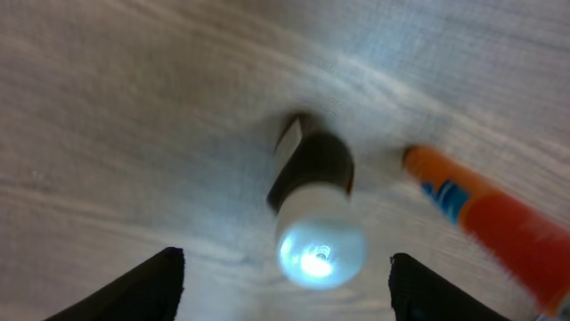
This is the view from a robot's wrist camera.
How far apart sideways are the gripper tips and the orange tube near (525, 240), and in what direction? It comes to 3.4 in to the right.
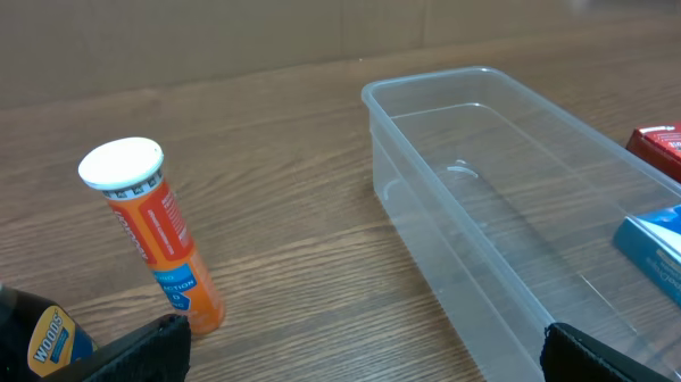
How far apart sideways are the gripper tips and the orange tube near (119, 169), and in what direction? It comes to 4.2 in to the left.
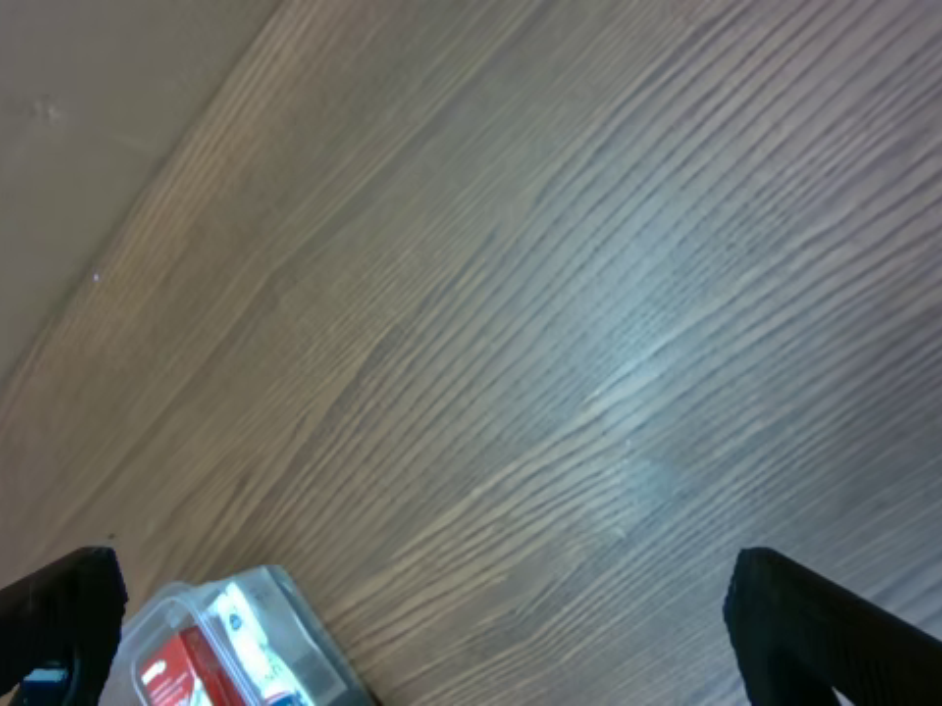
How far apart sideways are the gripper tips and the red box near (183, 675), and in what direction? It comes to 6.3 in to the left.
